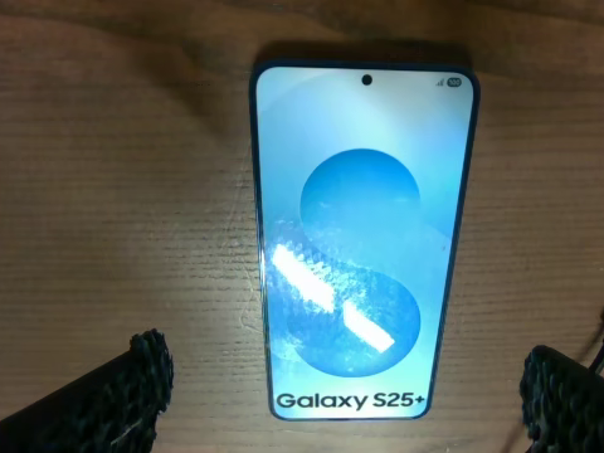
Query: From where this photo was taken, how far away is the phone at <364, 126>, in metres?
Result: 0.136 m
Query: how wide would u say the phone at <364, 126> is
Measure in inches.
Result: 2.9 in
